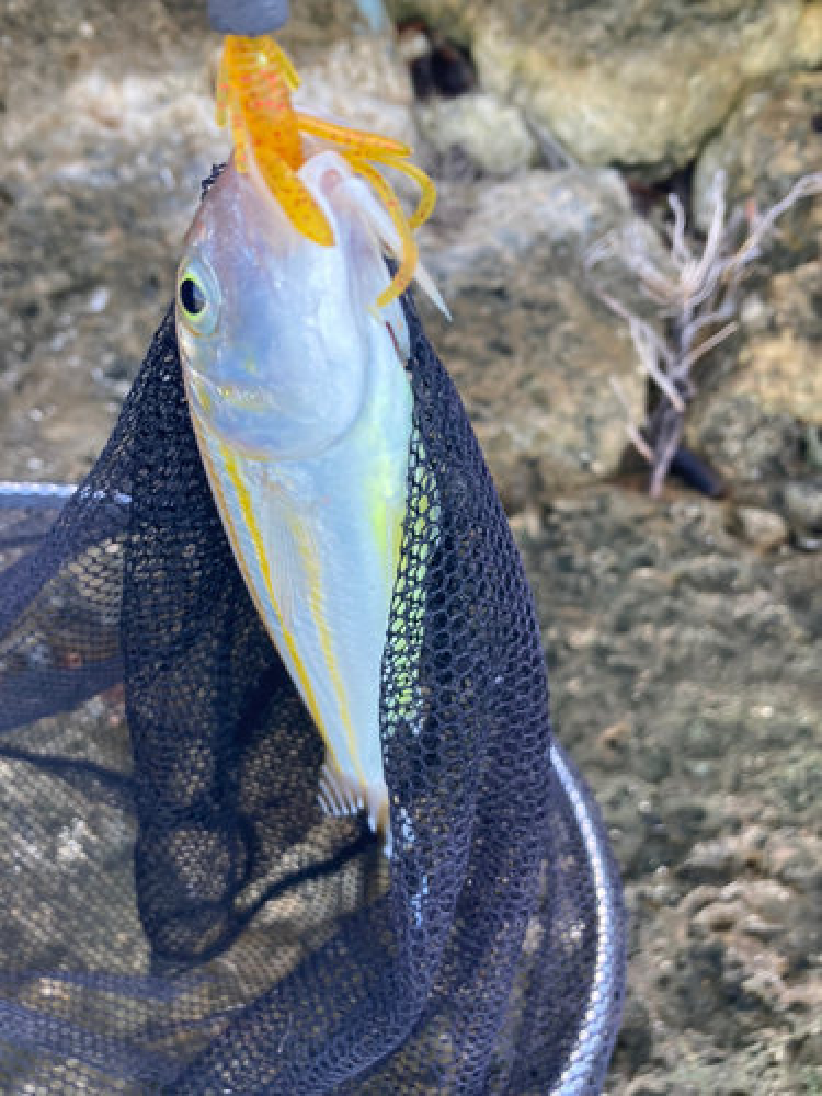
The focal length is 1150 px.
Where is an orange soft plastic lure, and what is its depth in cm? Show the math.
Position in the image: (283, 152)
Edges: (222, 62), (417, 255)
Apparent size = √((417 - 222)² + (255 - 62)²) = 274 px
Physical size ≈ 5.3 cm
Distance = focal length · physical size / apparent size = 1150 · 5.3 / 274 = 22.2 cm
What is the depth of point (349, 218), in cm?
23.2
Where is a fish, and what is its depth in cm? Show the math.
Position in the image: (307, 428)
Edges: (248, 145), (386, 849)
Apparent size = √((386 - 248)² + (849 - 145)²) = 717 px
Physical size ≈ 15.6 cm
Distance = focal length · physical size / apparent size = 1150 · 15.6 / 717 = 25.0 cm
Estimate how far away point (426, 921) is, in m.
0.269
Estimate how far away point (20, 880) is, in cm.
32.2
